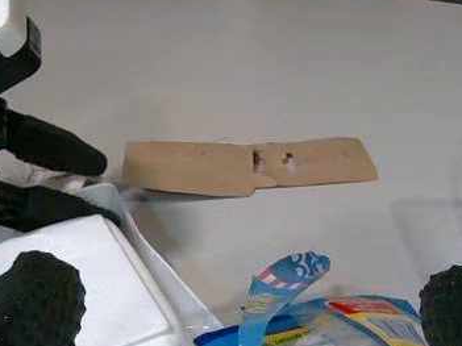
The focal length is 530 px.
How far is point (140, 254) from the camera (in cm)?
25.3
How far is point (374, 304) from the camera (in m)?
0.193
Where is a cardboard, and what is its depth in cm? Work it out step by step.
Pixel: (231, 170)
Endpoints: (122, 170), (374, 166)
Apparent size = sqrt((374 - 122)^2 + (170 - 166)^2) = 252 px
Actual size ≈ 15.5 cm
Distance from the camera = focal length * actual size / apparent size = 530 * 15.5 / 252 = 32.6 cm
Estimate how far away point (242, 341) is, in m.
0.167
